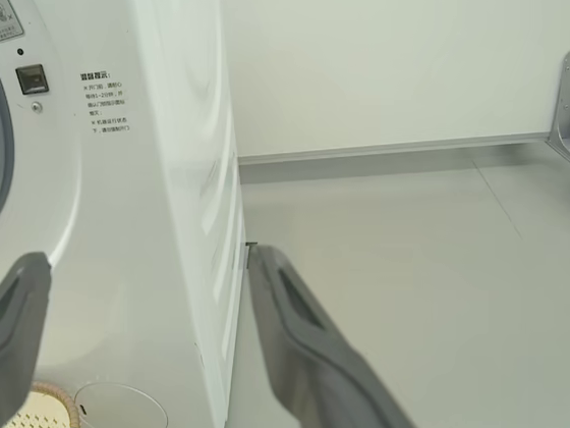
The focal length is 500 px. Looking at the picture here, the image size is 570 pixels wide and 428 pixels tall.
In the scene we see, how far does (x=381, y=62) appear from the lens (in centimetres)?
99.0

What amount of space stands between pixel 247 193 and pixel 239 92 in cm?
23.1

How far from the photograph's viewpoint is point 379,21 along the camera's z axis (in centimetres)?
94.9

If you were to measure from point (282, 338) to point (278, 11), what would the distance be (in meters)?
0.92

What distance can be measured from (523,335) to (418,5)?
555 millimetres

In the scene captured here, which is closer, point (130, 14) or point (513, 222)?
point (130, 14)

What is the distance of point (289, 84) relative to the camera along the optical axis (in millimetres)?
999

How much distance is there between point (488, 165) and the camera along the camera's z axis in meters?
1.15

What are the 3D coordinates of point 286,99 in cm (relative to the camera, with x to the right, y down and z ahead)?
(0.1, -22.6, 101.5)

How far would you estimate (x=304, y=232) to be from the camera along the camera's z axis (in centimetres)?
97.8

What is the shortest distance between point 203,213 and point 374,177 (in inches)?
27.49

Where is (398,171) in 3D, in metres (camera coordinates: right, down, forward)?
(0.229, -0.091, 1.154)

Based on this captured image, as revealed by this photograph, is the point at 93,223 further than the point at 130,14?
Yes

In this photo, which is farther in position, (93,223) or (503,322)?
(503,322)

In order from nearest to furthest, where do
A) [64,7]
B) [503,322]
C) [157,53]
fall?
1. [64,7]
2. [157,53]
3. [503,322]

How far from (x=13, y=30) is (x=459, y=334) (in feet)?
2.19

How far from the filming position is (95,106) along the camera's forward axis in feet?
1.11

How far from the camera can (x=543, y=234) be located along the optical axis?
939 mm

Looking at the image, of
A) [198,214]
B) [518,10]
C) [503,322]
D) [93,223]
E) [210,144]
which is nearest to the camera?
[93,223]

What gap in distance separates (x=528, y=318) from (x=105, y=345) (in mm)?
576

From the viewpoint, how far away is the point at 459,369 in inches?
27.78

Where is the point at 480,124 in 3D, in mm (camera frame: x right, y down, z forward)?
(360, -171, 1072)

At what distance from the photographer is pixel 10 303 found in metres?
0.08
